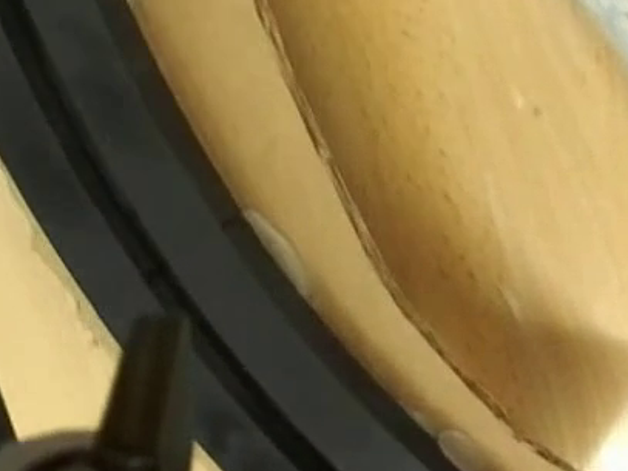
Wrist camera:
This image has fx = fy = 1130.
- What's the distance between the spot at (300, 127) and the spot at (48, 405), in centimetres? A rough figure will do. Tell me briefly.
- roughly 22 cm
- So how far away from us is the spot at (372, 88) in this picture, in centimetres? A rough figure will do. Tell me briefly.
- 43 cm, roughly.
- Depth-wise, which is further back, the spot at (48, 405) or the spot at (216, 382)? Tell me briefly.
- The spot at (48, 405) is farther.
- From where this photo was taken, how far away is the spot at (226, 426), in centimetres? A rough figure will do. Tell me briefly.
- Roughly 41 cm from the viewpoint.
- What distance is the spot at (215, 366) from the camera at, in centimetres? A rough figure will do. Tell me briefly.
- The spot at (215, 366) sits about 40 cm away.
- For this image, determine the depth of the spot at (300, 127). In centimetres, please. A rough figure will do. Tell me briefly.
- 39 cm from the camera.
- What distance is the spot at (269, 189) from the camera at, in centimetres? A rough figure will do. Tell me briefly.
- The camera is 40 cm from the spot at (269, 189).
